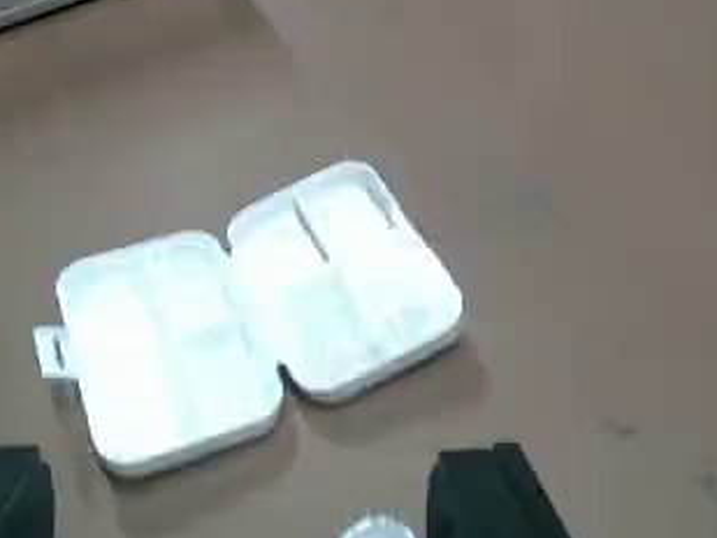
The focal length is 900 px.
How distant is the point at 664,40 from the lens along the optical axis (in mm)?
493

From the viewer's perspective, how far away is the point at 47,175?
0.475 metres

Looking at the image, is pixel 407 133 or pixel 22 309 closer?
pixel 22 309

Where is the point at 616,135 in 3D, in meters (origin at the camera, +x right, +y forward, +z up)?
(0.127, 0.448, 0.067)

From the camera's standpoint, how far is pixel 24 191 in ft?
1.537

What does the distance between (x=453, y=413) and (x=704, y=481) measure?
0.091 metres

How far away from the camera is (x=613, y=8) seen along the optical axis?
517mm

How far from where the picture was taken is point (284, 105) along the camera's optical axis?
49.1 cm

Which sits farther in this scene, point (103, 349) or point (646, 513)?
point (103, 349)

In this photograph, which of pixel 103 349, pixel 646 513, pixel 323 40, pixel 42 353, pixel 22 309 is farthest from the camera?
pixel 323 40

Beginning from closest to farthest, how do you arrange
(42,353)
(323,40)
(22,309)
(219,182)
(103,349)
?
(42,353) < (103,349) < (22,309) < (219,182) < (323,40)

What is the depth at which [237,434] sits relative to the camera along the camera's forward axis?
1.135 ft

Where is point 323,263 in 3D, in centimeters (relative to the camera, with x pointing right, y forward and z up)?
(-1.6, 39.3, 0.3)

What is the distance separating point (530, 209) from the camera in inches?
16.65

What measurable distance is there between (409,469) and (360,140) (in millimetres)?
187

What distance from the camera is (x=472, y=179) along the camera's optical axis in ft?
1.441

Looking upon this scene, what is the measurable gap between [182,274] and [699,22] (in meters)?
0.319

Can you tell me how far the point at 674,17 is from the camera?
50.4 centimetres

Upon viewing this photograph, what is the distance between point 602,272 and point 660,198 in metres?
0.054

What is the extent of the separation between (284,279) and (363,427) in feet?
0.243

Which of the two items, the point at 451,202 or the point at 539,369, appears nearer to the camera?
the point at 539,369

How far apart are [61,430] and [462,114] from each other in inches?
9.90

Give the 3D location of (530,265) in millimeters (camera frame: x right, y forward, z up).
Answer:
(75, 401, 2)
